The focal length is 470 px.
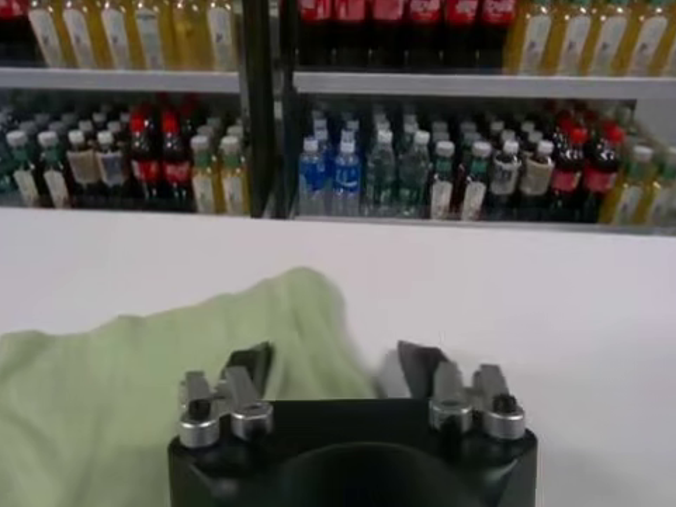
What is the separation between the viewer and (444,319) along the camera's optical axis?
25.1cm

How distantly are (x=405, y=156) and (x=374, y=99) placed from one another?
0.247 m

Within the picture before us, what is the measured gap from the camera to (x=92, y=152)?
1055mm

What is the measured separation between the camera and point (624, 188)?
1048 mm

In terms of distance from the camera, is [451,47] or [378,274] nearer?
[378,274]

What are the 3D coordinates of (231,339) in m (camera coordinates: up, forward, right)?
(-0.044, 0.237, -0.055)

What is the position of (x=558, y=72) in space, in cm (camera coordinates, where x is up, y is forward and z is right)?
(36.5, 95.1, 44.5)

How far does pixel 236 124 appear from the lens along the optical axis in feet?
3.750

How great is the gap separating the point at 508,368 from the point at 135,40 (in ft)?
3.278

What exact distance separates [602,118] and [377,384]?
3.619 ft

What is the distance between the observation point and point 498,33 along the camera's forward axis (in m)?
0.931

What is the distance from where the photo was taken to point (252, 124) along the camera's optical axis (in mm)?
925

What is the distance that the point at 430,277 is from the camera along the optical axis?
280 mm

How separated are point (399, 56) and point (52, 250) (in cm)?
83.7

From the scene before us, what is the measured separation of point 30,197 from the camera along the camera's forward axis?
3.627 feet

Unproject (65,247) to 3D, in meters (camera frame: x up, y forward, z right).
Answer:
(0.004, 0.295, -0.176)

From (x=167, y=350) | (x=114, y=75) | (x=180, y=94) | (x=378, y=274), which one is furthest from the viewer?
(x=180, y=94)

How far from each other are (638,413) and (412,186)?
0.893 metres

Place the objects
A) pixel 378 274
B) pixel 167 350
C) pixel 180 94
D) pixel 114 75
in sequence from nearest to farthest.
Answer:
1. pixel 167 350
2. pixel 378 274
3. pixel 114 75
4. pixel 180 94

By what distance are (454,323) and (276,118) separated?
0.775 meters

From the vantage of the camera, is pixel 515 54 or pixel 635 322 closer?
pixel 635 322

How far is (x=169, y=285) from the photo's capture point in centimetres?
26.9
